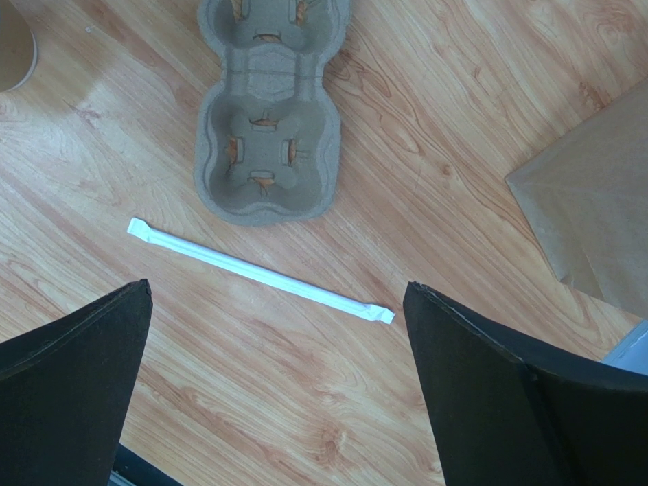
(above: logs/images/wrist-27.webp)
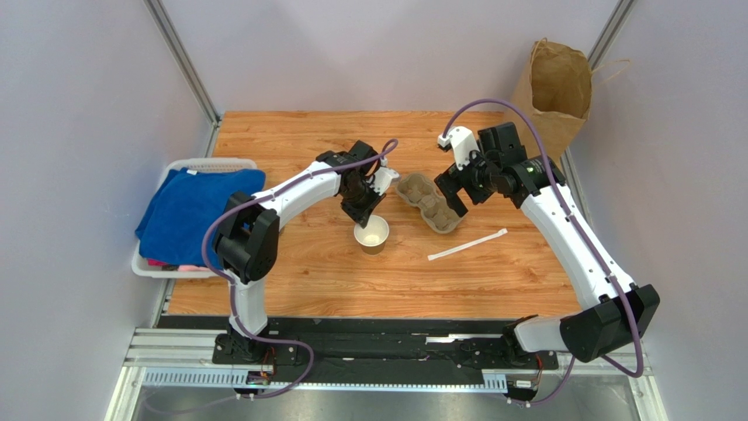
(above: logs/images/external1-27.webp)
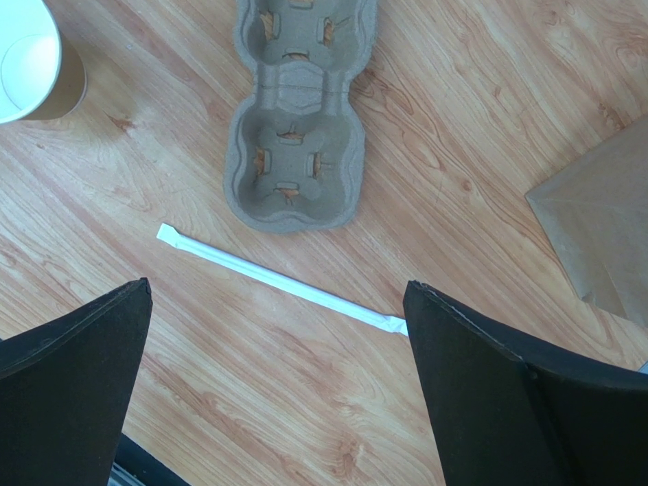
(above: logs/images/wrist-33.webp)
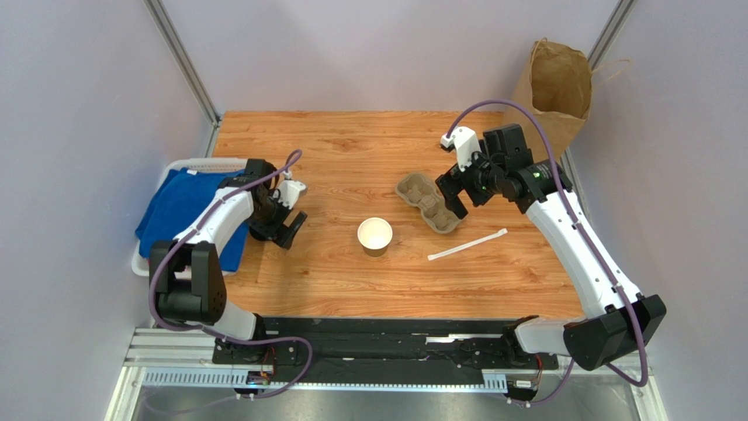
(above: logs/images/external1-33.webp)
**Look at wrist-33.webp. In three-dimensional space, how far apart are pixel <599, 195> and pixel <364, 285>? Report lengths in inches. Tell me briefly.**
About 7.5 inches.

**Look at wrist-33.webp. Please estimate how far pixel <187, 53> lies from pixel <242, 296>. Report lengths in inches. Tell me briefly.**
Best guess: 8.0 inches.

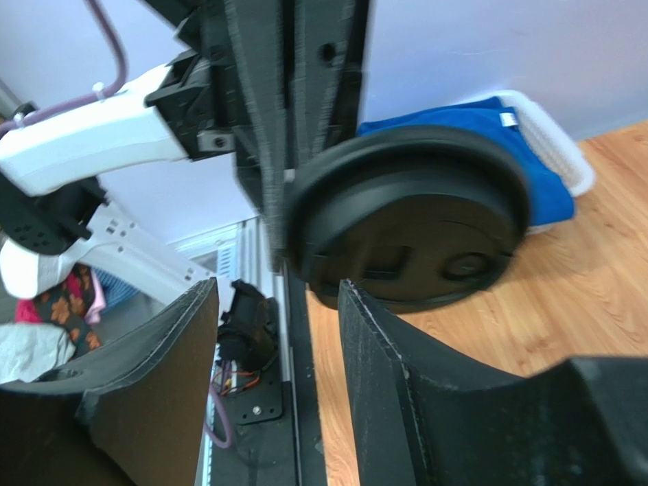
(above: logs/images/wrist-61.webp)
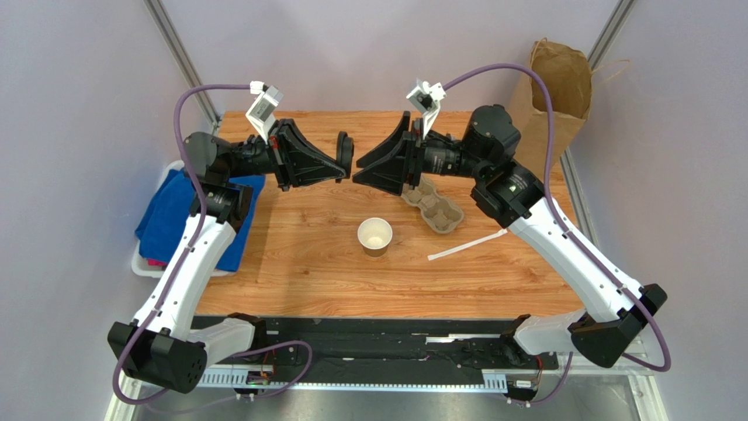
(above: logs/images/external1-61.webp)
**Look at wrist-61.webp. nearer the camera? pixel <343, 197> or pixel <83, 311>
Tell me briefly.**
Going with pixel <343, 197>.

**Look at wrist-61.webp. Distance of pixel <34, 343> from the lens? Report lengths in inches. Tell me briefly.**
Around 29.7 inches.

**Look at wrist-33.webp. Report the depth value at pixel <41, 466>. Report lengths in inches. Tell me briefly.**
Roughly 3.1 inches.

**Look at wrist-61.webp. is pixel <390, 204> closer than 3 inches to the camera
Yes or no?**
no

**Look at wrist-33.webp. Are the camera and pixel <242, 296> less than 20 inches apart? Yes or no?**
yes

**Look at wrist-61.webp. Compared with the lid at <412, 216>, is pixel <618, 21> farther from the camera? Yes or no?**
yes

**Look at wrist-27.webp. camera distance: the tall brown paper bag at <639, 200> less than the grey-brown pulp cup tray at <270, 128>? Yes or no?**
yes

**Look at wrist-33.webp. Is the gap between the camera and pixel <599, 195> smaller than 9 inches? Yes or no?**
no

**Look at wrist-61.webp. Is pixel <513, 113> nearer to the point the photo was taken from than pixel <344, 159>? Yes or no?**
no

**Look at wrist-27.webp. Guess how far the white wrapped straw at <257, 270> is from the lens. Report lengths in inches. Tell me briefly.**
Around 14.5 inches.

